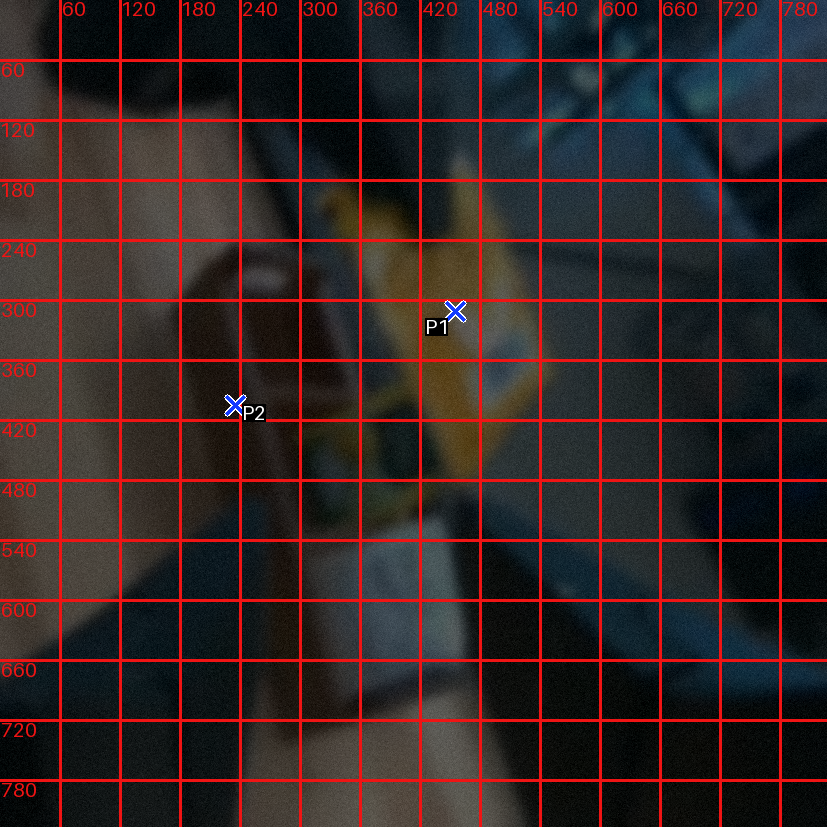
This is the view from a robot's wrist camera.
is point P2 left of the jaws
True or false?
true
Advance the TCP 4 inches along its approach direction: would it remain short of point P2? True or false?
true
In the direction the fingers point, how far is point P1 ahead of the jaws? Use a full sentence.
For the fingertips to be even with point P1, the arm must advance 3 inches.
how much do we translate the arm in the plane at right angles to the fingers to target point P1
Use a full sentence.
The in-plane displacement between the gripper axis and point P1 amounts to 1 inch right and 1 inch up.
